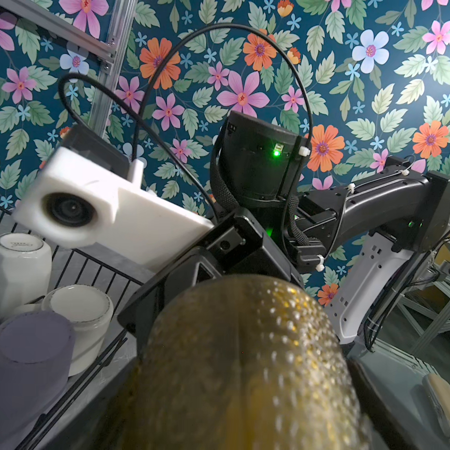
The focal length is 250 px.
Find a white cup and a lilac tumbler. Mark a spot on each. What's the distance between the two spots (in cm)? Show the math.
White cup: pixel (78, 302), depth ≈ 33.5 cm
Lilac tumbler: pixel (21, 374), depth ≈ 20.7 cm
Difference in the image plane ≈ 4.3 cm
Depth difference = 33.5 - 20.7 = 12.8 cm
Straight-line distance = √(difference in the image plane² + depth difference²) = √(4.3² + 12.8²) = 13.5 cm
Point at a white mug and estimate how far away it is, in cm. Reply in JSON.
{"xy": [13, 266], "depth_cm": 31.1}
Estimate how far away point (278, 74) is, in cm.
67.3
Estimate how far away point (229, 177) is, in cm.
20.0
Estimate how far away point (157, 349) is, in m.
0.074
